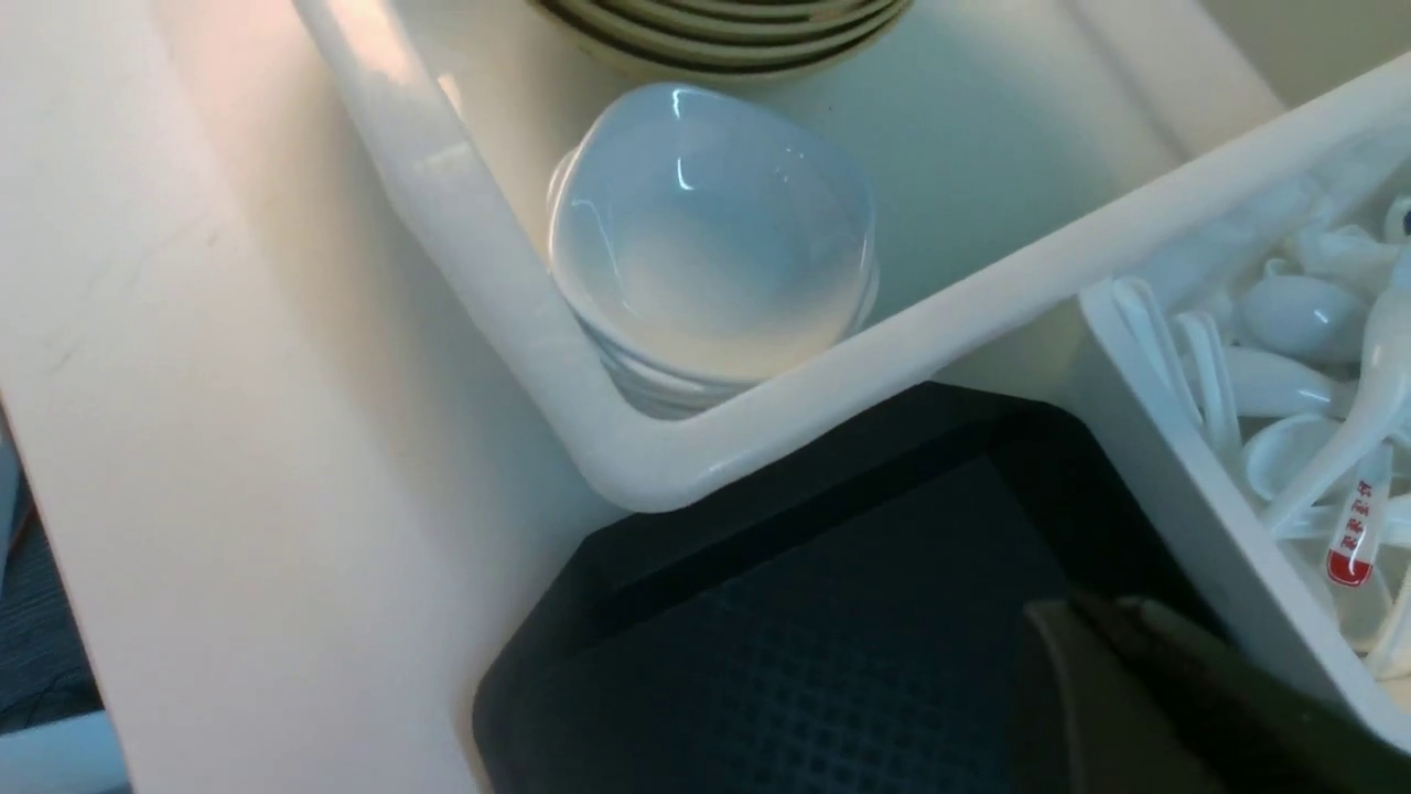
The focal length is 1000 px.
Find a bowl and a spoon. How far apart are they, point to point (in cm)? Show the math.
Bowl: pixel (712, 213), depth ≈ 43.4 cm
Spoon: pixel (1301, 315), depth ≈ 46.2 cm
Gap in the image plane ≈ 27.3 cm
Depth gap = 46.2 - 43.4 = 2.8 cm
Straight-line distance = √(gap in the image plane² + depth gap²) = √(27.3² + 2.8²) = 27.4 cm
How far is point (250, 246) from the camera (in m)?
0.468
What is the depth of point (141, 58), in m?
0.505
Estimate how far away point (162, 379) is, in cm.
43.9
